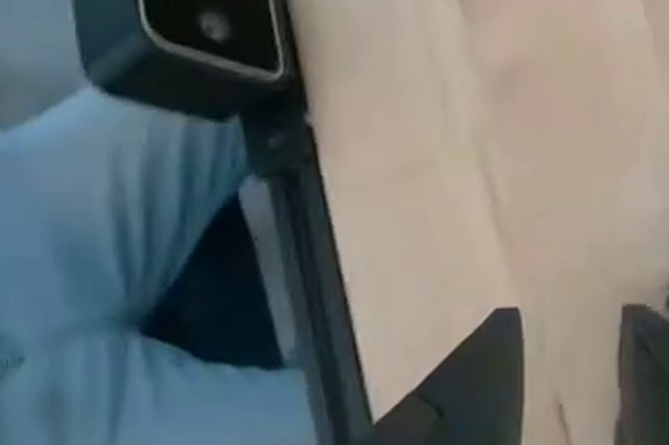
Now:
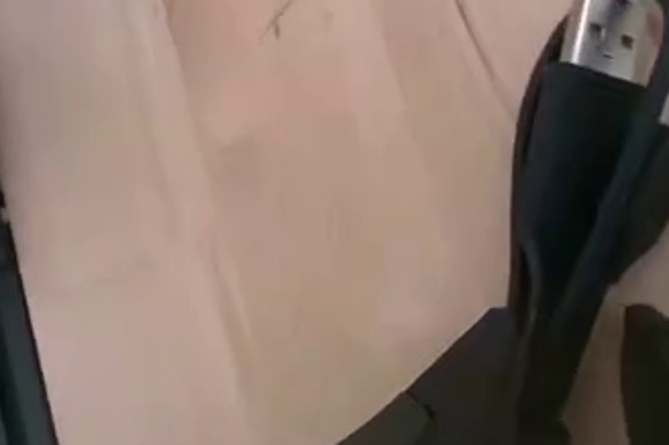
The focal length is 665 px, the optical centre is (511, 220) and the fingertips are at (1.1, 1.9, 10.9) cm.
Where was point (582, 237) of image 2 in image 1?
out of view
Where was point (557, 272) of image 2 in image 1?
out of view
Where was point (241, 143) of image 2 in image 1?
[509, 66]
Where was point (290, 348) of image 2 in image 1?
[545, 223]
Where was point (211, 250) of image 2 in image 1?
[480, 148]
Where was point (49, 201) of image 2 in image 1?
[345, 108]
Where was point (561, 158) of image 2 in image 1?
out of view
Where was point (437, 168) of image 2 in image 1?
out of view
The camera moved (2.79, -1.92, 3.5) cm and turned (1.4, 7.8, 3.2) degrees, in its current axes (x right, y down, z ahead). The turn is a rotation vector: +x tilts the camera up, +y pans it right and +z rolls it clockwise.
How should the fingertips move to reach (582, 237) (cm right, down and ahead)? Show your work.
Same point in image 1: out of view, so can't triangulate
Depth ≈ 10.3 cm
Right of the camera = (x − centre x) × depth ÷ focal length = (582 − 511) × 10.3 ÷ 665 = 1.1 cm
Down from the camera = (y − centre y) × depth ÷ focal length = (237 − 220) × 10.3 ÷ 665 = 0.3 cm
From the fingertips = (right, down, depth) − fingertips = (1.1, 0.3, 10.3) − (1.1, 1.9, 10.9) = (0.0, -1.6, -0.6) cm
Is that point where the fingertips would close? maybe
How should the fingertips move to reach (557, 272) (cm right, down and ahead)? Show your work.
Same point in image 1: out of view, so can't triangulate
Depth ≈ 10.3 cm
Right of the camera = (x − centre x) × depth ÷ focal length = (557 − 511) × 10.3 ÷ 665 = 0.7 cm
Down from the camera = (y − centre y) × depth ÷ focal length = (272 − 220) × 10.3 ÷ 665 = 0.8 cm
From the fingertips = (right, down, depth) − fingertips = (0.7, 0.8, 10.3) − (1.1, 1.9, 10.9) = (-0.4, -1.1, -0.6) cm
Is that point where the fingertips would close? maybe
